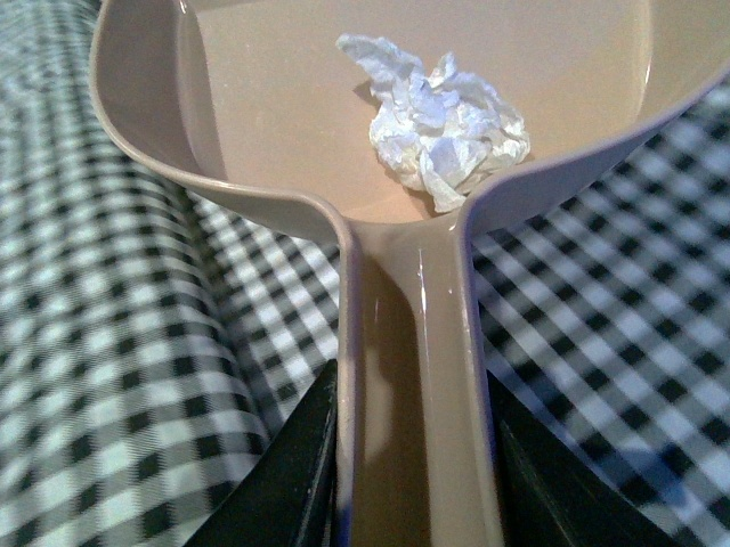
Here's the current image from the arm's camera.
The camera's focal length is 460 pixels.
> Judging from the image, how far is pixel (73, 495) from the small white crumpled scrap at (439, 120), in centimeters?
17.6 centimeters
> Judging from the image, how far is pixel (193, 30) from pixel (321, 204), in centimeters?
16.5 centimeters
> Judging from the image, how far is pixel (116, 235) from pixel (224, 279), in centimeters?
6.5 centimeters
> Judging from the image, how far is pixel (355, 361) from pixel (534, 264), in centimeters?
16.4 centimeters
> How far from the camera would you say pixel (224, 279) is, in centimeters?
27.4 centimeters
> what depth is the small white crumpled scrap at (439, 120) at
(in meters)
0.159 meters
